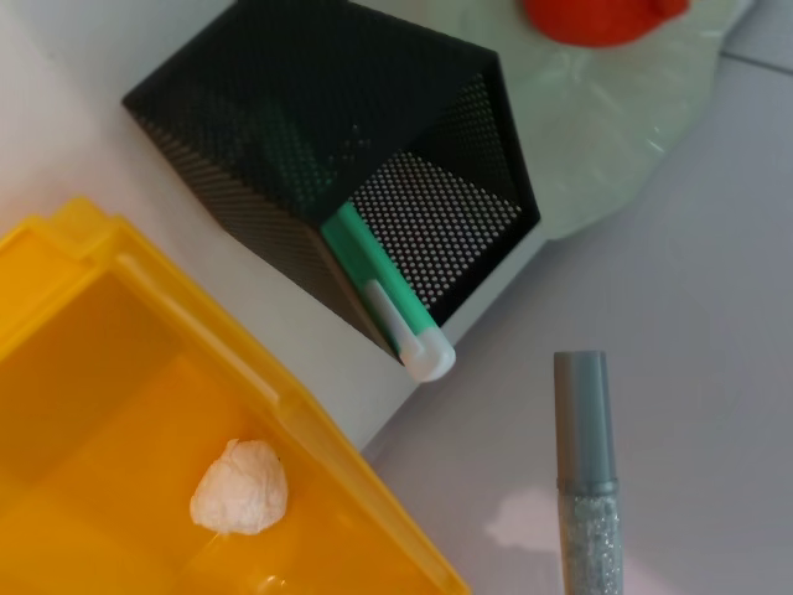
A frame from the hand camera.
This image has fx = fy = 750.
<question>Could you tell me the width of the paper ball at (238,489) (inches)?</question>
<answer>1.6 in</answer>
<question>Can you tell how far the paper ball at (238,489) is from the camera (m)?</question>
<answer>0.331 m</answer>
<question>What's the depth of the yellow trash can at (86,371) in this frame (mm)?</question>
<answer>288 mm</answer>
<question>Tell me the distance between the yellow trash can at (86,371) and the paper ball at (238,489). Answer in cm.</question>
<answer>8.6 cm</answer>
